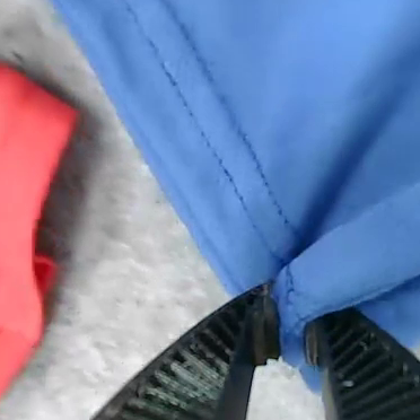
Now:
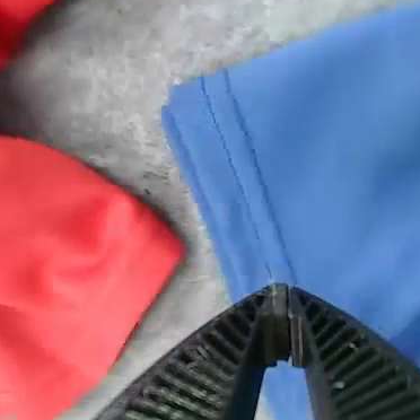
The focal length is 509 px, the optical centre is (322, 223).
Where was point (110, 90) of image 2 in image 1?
out of view
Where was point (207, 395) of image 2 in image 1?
on the gripper
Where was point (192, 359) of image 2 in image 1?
on the gripper
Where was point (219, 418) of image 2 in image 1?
on the gripper
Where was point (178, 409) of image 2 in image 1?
on the gripper
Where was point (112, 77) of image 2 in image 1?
out of view
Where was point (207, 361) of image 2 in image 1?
on the gripper
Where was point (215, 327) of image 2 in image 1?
on the gripper
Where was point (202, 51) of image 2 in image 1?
out of view
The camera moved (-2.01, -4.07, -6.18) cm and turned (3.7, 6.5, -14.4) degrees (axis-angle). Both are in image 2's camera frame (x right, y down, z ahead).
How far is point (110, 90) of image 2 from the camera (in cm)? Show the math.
Match in image 1: out of view, so can't triangulate
Estimated depth ≈ 17.6 cm
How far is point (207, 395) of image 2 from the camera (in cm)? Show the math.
Match in image 1: it moves with the camera, so can't triangulate
Estimated depth ≈ 8.9 cm
